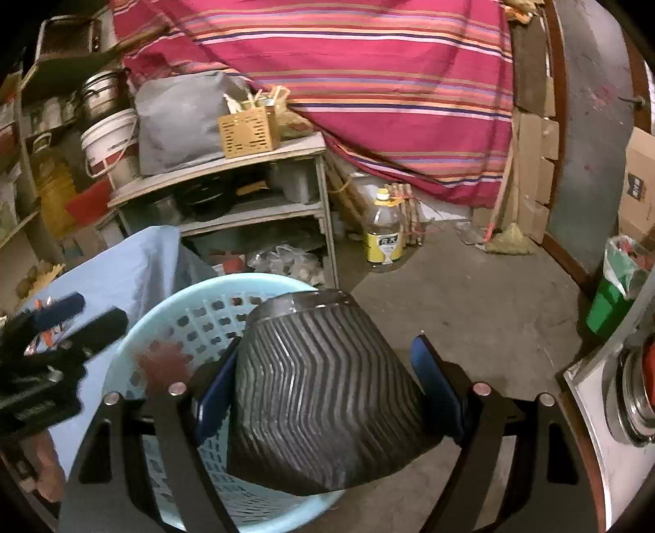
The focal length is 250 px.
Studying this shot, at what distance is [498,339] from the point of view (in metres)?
0.707

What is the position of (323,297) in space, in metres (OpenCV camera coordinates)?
(-0.002, 0.012, 0.110)

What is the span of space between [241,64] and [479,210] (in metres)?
1.374

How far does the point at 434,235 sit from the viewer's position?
4.068ft

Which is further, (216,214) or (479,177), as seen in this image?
(479,177)

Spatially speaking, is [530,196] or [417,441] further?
[530,196]

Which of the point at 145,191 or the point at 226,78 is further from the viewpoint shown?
the point at 145,191

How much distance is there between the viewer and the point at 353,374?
8.3 cm

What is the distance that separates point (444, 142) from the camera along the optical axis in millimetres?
940

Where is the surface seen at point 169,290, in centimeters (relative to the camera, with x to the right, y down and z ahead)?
(-26.1, 3.4, 35.3)

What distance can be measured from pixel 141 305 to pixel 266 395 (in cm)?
31.1

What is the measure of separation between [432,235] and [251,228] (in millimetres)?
901

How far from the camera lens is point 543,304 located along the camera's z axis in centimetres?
77.5

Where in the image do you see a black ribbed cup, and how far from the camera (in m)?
(319, 393), 0.078 m

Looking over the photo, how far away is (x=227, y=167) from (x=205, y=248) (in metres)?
0.465

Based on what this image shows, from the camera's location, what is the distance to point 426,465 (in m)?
0.451

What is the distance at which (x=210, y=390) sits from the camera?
7.4cm

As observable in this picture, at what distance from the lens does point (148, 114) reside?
564mm
